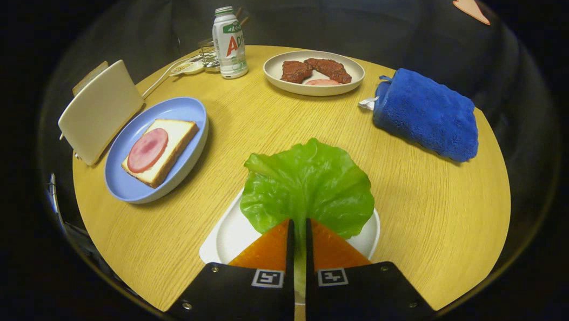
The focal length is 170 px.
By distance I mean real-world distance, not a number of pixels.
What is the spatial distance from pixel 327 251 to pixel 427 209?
0.154m

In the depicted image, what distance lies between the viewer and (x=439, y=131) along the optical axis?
0.161 metres

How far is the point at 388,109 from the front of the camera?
18.6 centimetres

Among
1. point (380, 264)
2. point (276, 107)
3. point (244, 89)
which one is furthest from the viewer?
point (244, 89)

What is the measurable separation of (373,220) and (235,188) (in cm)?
14.8

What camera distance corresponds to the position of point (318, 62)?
31.8 centimetres

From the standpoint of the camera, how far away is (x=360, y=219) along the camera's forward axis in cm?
13.9

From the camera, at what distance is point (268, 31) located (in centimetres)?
47.8

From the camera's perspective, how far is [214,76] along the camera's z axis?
0.360m

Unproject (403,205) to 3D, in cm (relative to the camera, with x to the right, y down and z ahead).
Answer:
(13.2, 6.2, 15.6)

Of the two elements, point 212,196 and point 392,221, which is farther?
point 212,196

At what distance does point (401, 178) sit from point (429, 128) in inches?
3.60

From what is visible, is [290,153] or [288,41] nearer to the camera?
[290,153]

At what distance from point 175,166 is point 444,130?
14.43 inches

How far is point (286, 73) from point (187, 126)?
208 mm

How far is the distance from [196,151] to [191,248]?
12.7 centimetres

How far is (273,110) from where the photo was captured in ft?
0.847

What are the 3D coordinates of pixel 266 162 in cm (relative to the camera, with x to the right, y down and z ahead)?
(-1.8, 0.2, 17.1)

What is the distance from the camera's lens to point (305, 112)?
0.829 feet

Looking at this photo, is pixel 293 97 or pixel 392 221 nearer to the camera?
pixel 392 221

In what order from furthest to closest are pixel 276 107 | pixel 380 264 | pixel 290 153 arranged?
1. pixel 276 107
2. pixel 290 153
3. pixel 380 264

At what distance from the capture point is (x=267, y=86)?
0.307 metres

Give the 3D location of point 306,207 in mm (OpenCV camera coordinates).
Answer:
(19, 47, 147)
